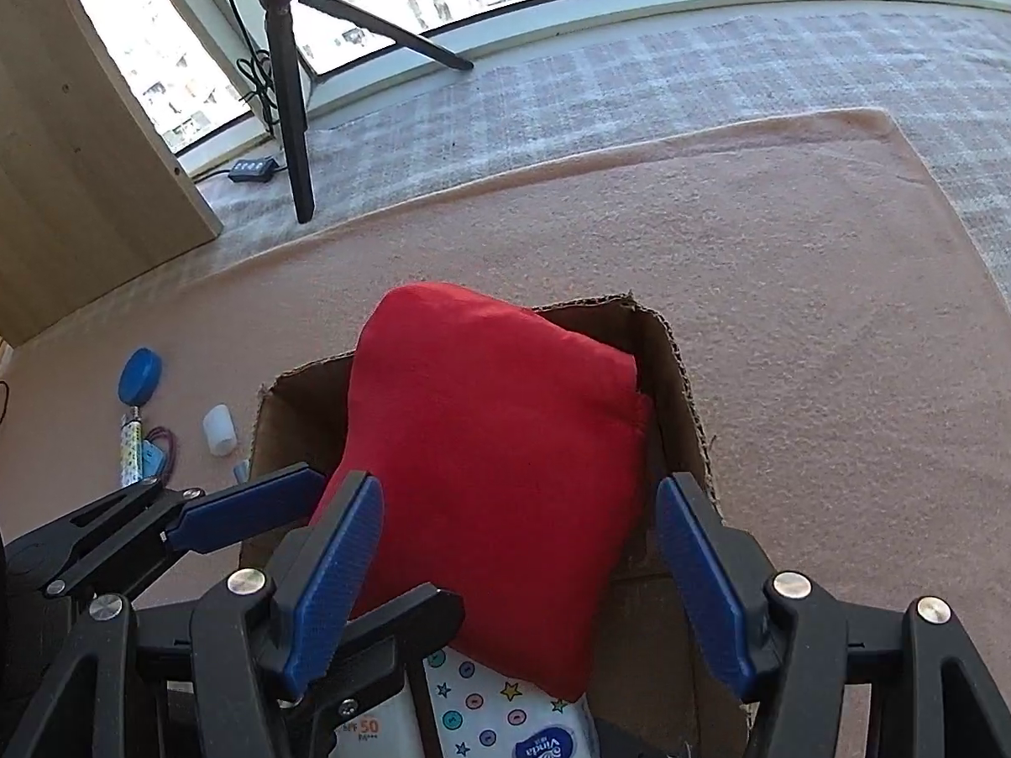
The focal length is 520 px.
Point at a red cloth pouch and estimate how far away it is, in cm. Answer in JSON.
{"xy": [499, 486], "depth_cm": 14.5}
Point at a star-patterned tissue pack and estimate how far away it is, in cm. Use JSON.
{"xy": [507, 729], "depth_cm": 14.2}
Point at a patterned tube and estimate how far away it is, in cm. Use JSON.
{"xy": [131, 452], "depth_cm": 28.5}
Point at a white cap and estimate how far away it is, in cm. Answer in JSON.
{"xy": [219, 429], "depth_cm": 27.7}
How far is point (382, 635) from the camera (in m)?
0.097
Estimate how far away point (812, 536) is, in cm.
17.2
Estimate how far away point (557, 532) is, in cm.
14.4
